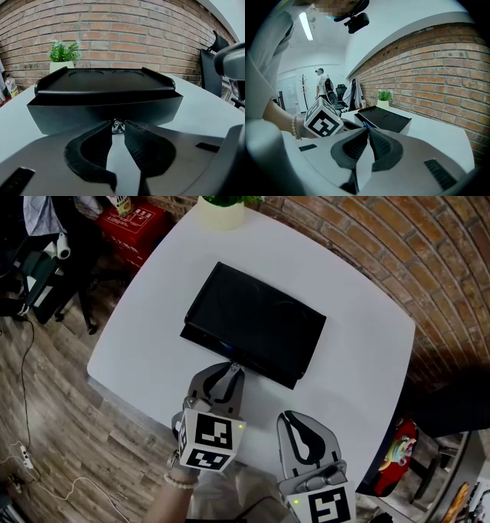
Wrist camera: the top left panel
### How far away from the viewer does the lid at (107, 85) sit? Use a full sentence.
The estimated depth of the lid at (107, 85) from the camera is 13.8cm.

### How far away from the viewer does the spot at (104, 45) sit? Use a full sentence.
From where the picture was taken, the spot at (104, 45) is about 42.2cm away.

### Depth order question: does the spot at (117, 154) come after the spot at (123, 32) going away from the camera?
no

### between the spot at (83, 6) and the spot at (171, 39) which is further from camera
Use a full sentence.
Of the spot at (83, 6) and the spot at (171, 39), the more remote from the camera is the spot at (171, 39).

